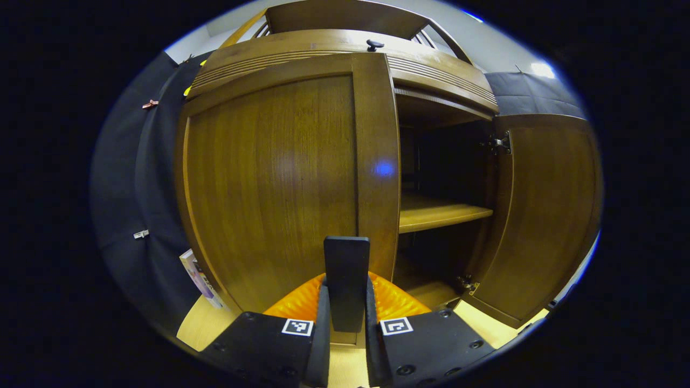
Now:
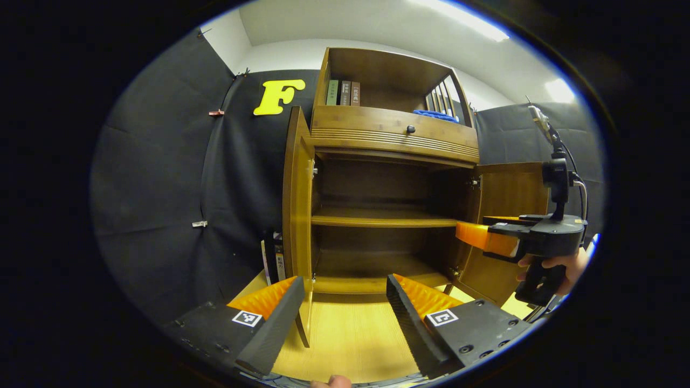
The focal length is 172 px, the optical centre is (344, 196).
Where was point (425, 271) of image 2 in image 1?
[424, 280]
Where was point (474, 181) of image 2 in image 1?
[497, 140]
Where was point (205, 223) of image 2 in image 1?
[146, 232]
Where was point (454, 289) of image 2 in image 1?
[461, 304]
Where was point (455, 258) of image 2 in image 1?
[468, 264]
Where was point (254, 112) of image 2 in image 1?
[186, 92]
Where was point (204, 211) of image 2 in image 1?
[144, 218]
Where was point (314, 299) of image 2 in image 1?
hidden
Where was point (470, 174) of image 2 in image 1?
[487, 131]
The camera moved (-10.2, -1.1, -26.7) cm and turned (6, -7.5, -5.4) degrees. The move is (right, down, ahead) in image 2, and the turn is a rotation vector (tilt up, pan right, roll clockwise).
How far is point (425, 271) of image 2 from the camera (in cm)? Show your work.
In image 1: (424, 280)
Lens distortion: too large to triangulate
Estimated depth ≈ 62.8 cm
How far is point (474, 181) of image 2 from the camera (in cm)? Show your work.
In image 1: (497, 140)
Lens distortion: too large to triangulate
Estimated depth ≈ 44.3 cm
